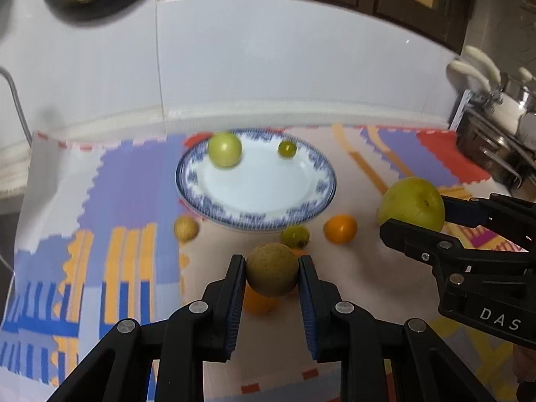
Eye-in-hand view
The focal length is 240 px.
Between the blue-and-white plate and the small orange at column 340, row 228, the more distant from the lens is the blue-and-white plate.
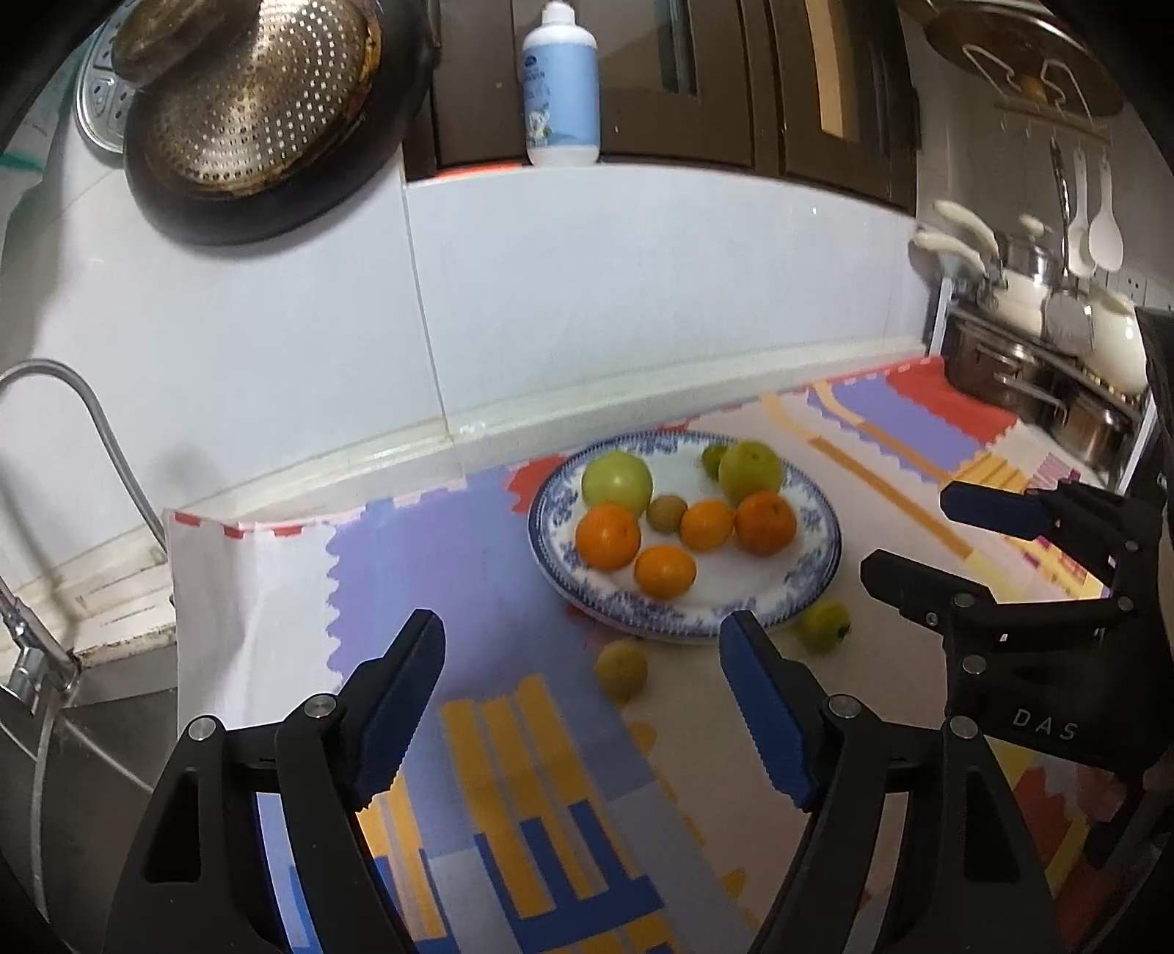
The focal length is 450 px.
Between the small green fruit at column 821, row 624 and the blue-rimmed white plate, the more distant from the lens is the blue-rimmed white plate.
